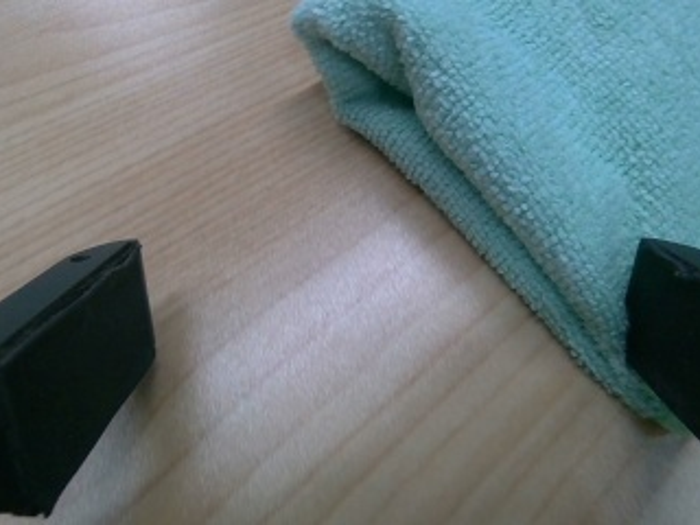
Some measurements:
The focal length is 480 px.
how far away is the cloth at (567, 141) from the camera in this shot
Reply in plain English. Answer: Roughly 3.7 inches.
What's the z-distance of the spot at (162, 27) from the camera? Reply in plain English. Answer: Somewhere near 5.3 inches.
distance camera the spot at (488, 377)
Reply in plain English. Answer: 3.8 inches, roughly.
